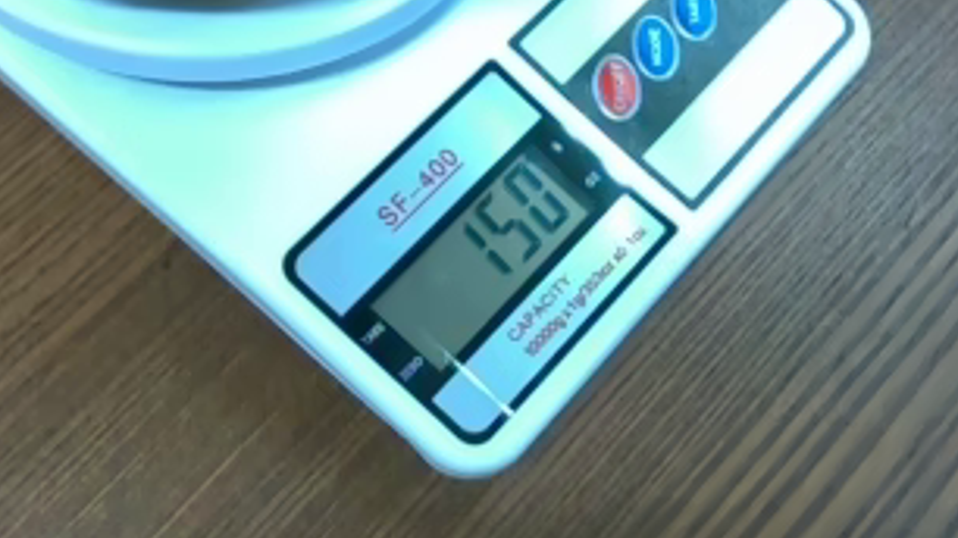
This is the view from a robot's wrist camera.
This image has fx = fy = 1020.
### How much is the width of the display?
0.8 inches.

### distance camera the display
8.5 inches.

